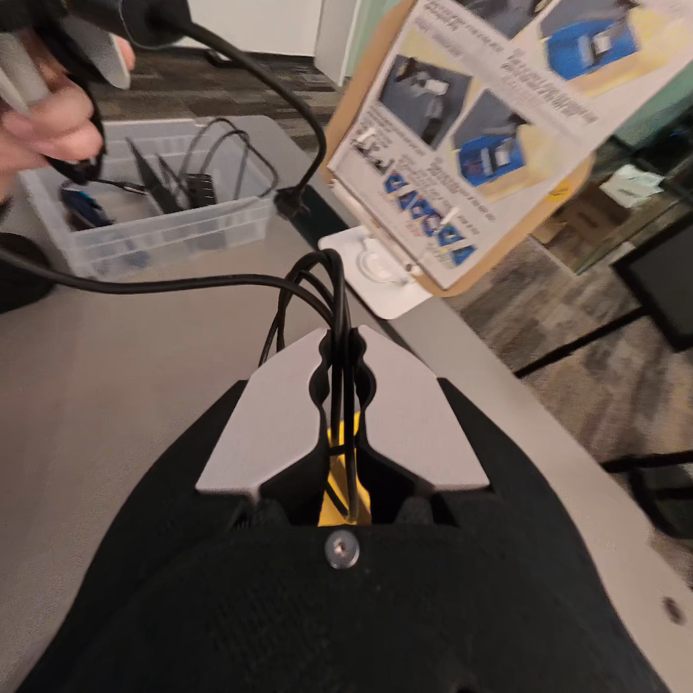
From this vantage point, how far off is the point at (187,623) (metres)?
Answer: 0.042 metres
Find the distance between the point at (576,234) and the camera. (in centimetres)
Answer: 270.9 centimetres
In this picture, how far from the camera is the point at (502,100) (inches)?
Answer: 13.0 inches
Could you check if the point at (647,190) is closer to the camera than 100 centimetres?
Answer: No
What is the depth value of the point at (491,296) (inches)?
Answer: 73.5 inches
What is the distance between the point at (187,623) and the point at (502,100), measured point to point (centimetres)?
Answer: 47.6 centimetres
